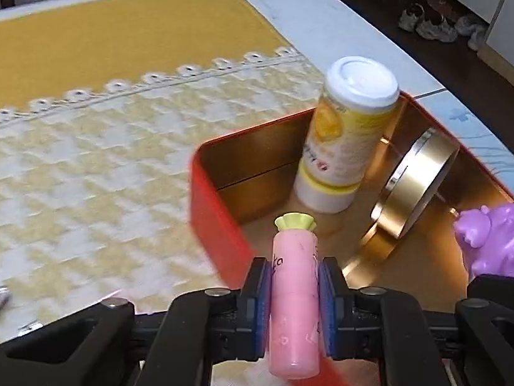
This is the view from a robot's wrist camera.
real distance the yellow cap at x=296, y=219 to the white jar at x=358, y=97: 0.12 metres
the white jar at x=358, y=97 camera depth: 0.26 metres
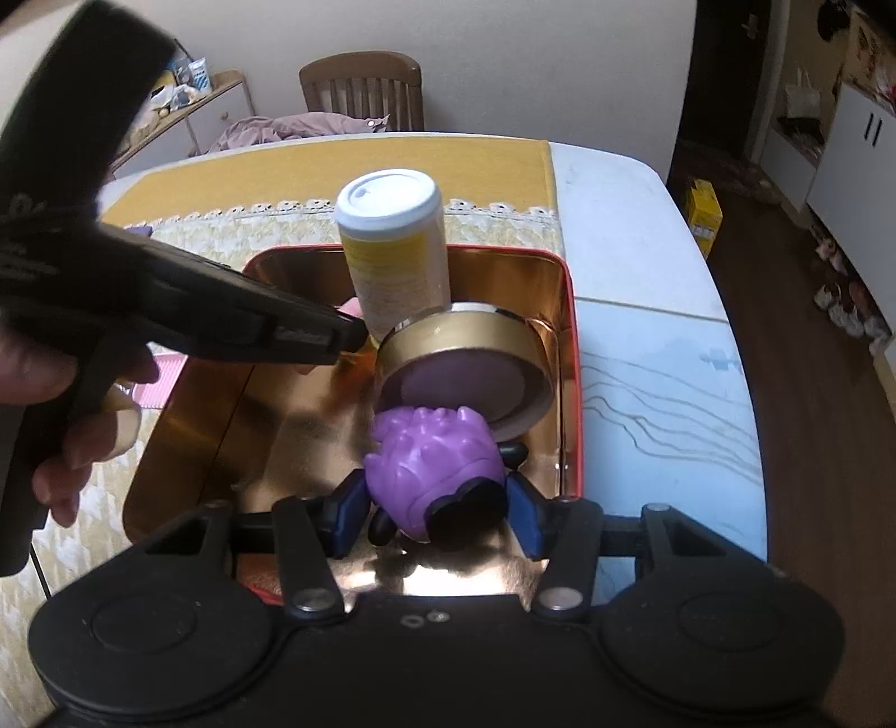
the purple spiky toy camera depth: 0.12 metres
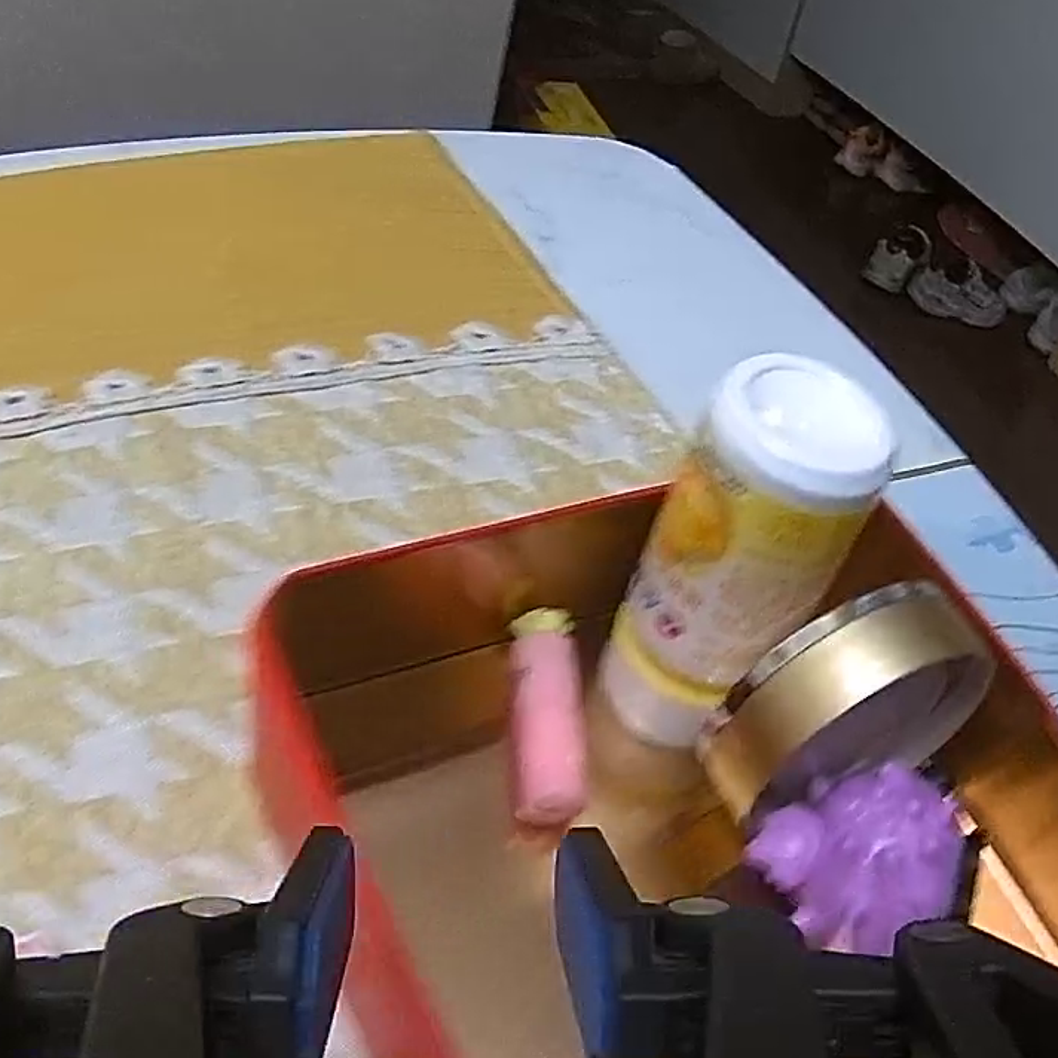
the white lid at x=800, y=427 camera depth: 0.24 metres
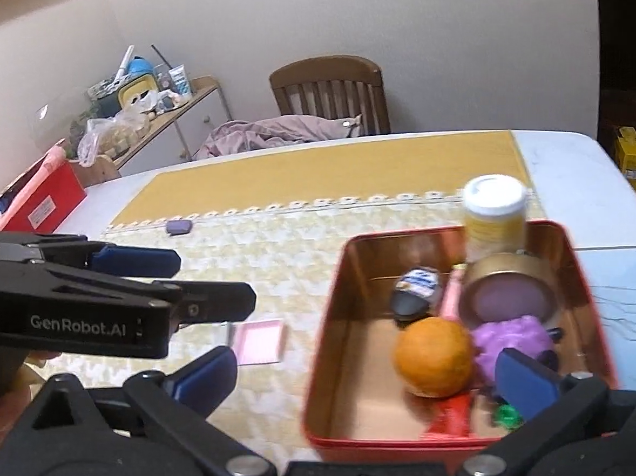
the orange camera depth: 0.24 metres
